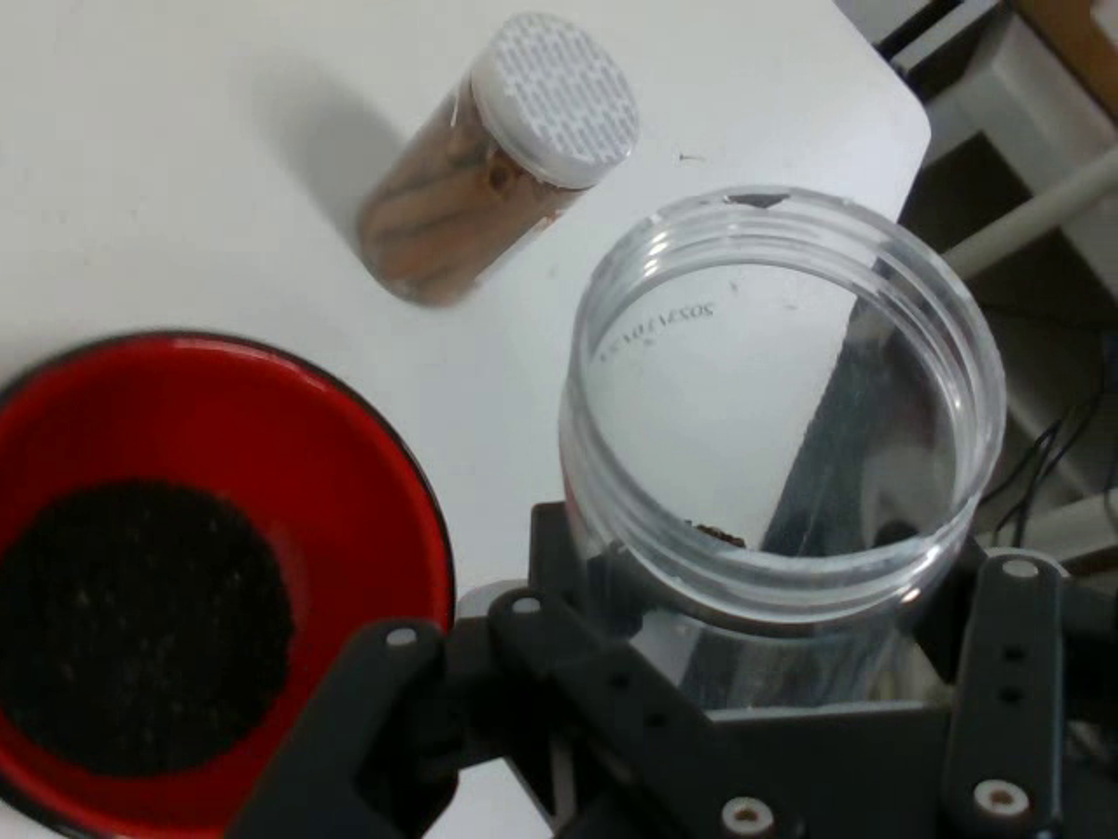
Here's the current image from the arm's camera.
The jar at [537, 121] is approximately 5.9cm in width.
